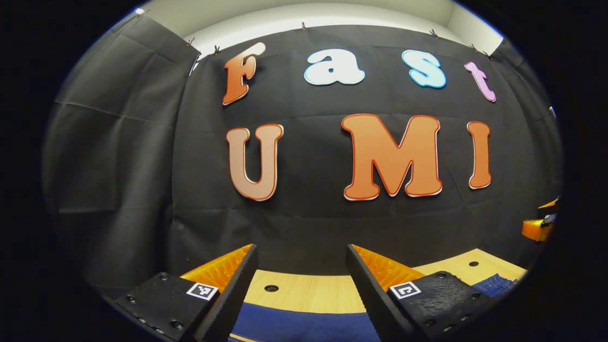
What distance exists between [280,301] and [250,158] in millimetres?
651

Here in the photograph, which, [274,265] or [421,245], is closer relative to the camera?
[421,245]

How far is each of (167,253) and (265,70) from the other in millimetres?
1098

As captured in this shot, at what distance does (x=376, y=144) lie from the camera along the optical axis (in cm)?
55.0

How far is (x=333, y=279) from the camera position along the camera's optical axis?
0.62 meters

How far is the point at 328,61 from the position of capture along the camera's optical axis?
60.1 cm

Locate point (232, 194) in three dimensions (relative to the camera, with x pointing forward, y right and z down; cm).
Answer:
(75.5, -33.0, 12.3)

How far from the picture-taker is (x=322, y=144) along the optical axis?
1.966ft

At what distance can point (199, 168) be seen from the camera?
0.72 meters

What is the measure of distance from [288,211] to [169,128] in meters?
0.73

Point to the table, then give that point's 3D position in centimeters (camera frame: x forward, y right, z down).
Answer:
[307, 294], at (51.5, 1.3, 53.4)

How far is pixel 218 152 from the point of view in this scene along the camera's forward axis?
75.6 centimetres

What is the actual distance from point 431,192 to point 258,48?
1.06 m

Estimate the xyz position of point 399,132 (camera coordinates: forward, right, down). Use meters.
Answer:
(0.544, 0.342, -0.156)

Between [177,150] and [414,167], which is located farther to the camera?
[177,150]

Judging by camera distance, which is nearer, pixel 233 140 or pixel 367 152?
pixel 367 152

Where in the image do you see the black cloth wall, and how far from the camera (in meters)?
(307,217), 0.648 meters

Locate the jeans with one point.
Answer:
(301, 329)

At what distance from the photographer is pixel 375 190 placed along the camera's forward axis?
1.884 feet

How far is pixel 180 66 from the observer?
0.65 meters
